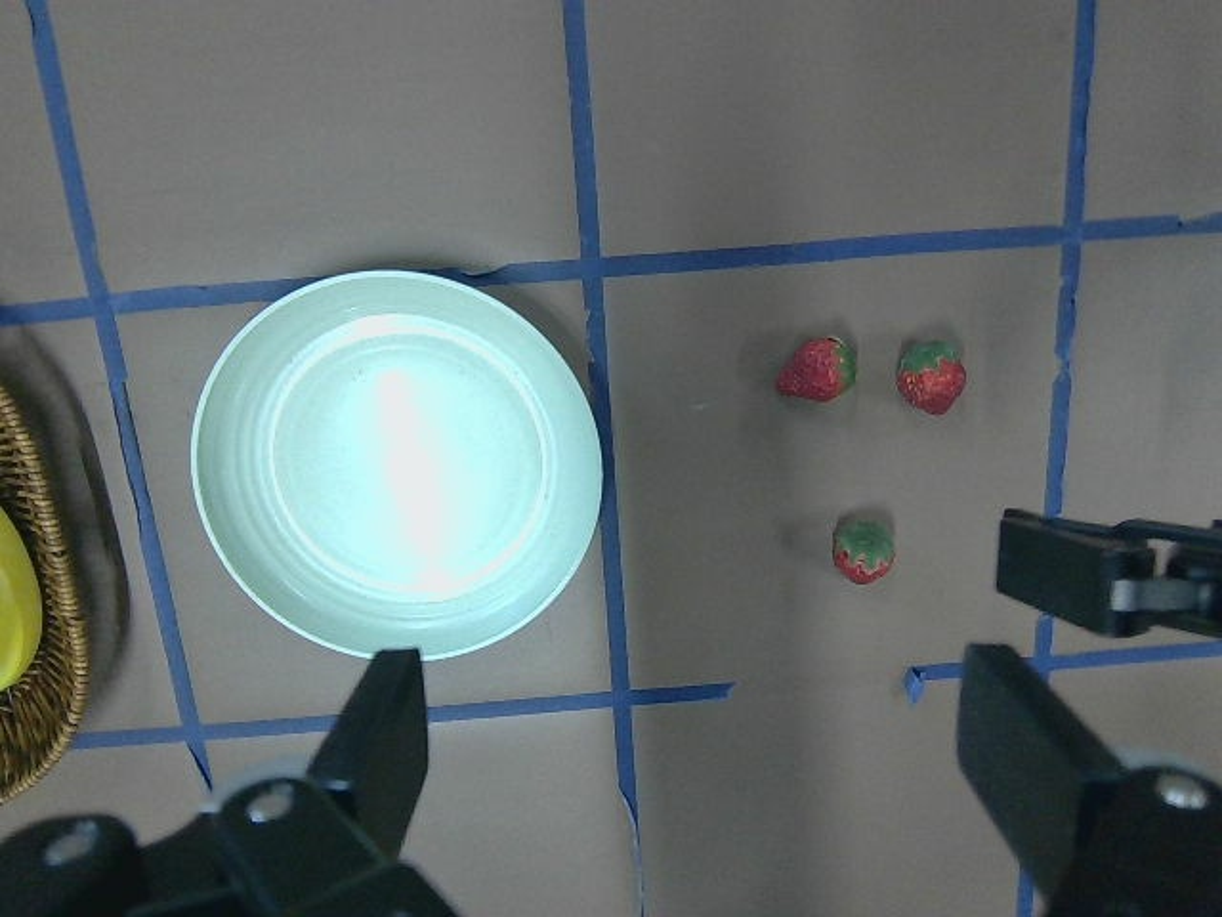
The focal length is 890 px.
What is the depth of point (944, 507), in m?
0.477
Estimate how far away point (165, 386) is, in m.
0.442
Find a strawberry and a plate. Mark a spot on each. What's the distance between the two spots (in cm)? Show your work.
Strawberry: at (821, 371), depth ≈ 42.6 cm
Plate: at (396, 467), depth ≈ 45.1 cm
Difference in the image plane ≈ 21.4 cm
Depth difference = 45.1 − 42.6 = 2.5 cm
Distance = √(difference in the image plane² + depth difference²) = √(21.4² + 2.5²) = 21.5 cm
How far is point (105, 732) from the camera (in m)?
0.491
